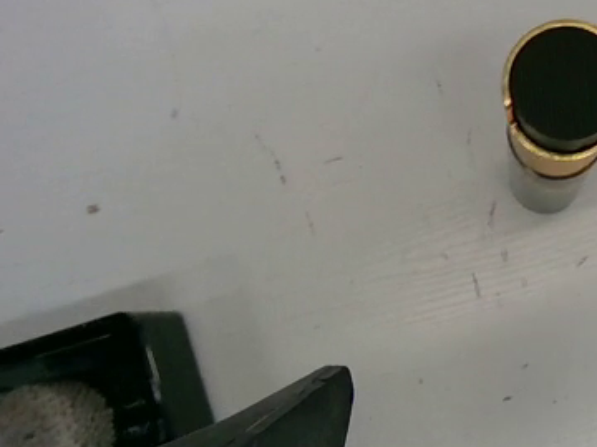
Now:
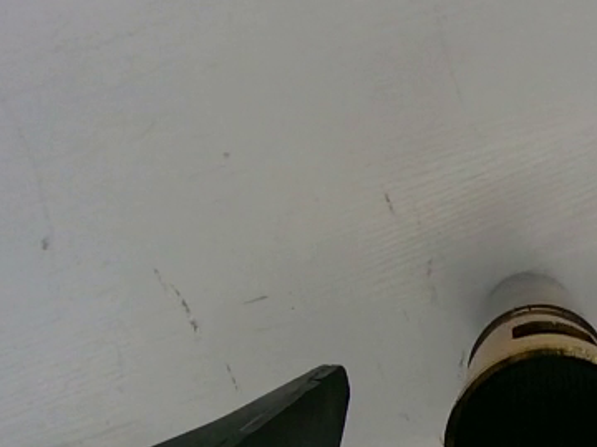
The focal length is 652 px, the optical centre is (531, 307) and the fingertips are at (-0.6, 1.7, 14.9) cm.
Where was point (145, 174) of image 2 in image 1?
[255, 61]
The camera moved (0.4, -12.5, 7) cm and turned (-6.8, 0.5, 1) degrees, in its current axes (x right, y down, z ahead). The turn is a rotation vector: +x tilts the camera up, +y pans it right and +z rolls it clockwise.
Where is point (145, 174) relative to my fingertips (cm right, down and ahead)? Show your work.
In image 1: (255, 61)
Lens distortion: small
With the camera's turn undone = (255, 61) rotated by (6.8, -0.5, -1) degrees = (228, -28)
Parallax in y = -28 - 174 = -202 px
Pixels from centre = -28 - 307 = -335 px
Depth = (focal length × move down - pixels from centre × move ahead) / parallax = (652 × (-12.5) - (-335) × 7) / (-202) = (-8150 - (-2345)) / (-202) = -5805 / (-202) = 28.7 cm
Right of the camera ≈ -17.2 cm
Down from the camera ≈ -6.0 cm
Offset = (right, down, depth) - fingertips = (-17.2, -6.0, 28.7) - (-0.6, 1.7, 14.9) = (-16.6, -7.7, 13.8) cm
Between the fingers? no
